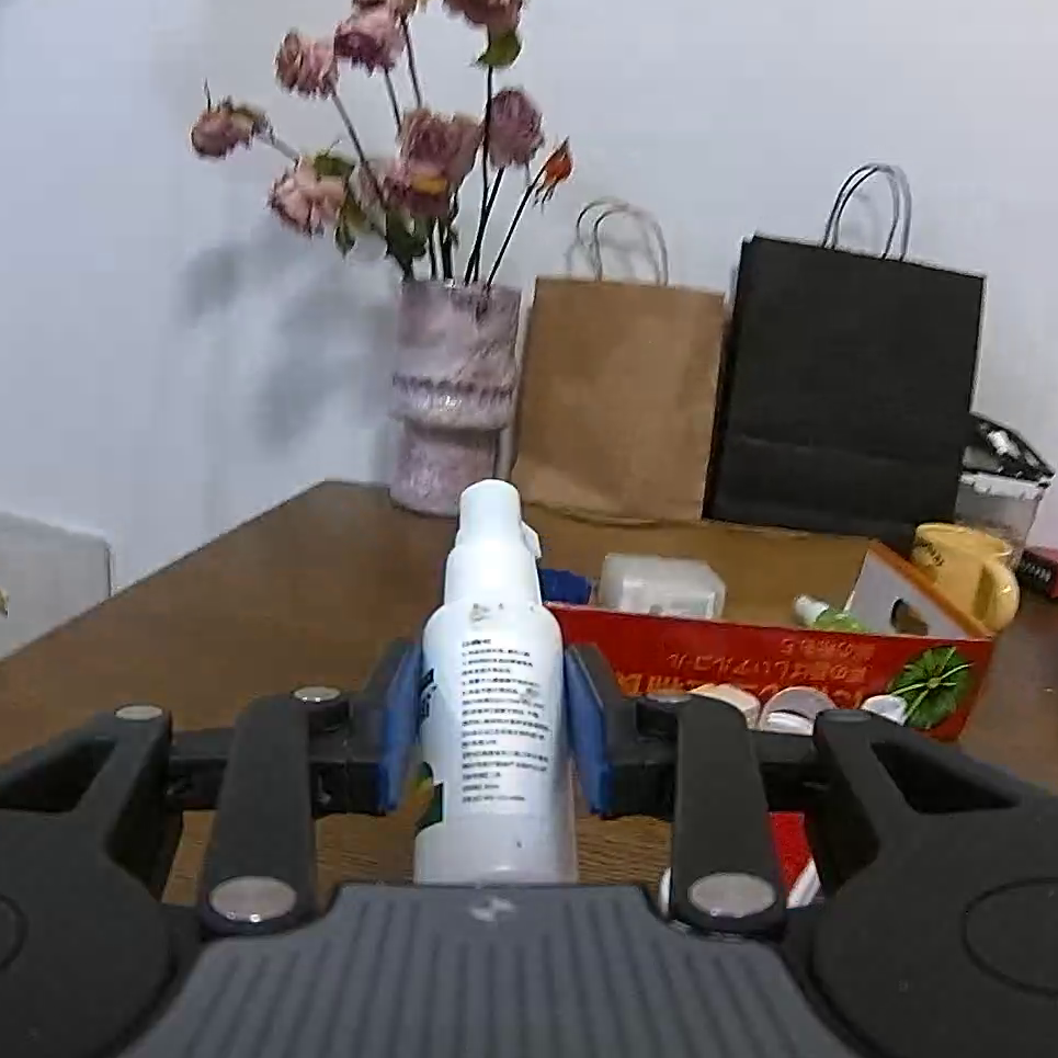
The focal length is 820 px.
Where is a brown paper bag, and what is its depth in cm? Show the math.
Position in the image: (618, 383)
Endpoints: (520, 387), (714, 408)
Size in pixels = √((714 - 520)² + (408 - 387)²) = 195 px
Physical size ≈ 20.9 cm
Depth = focal length · physical size / size in pixels = 820 · 20.9 / 195 = 87.9 cm
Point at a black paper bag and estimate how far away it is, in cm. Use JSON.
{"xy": [850, 357], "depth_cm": 74.5}
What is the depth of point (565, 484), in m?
0.861
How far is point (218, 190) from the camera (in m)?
0.958
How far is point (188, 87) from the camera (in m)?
0.942
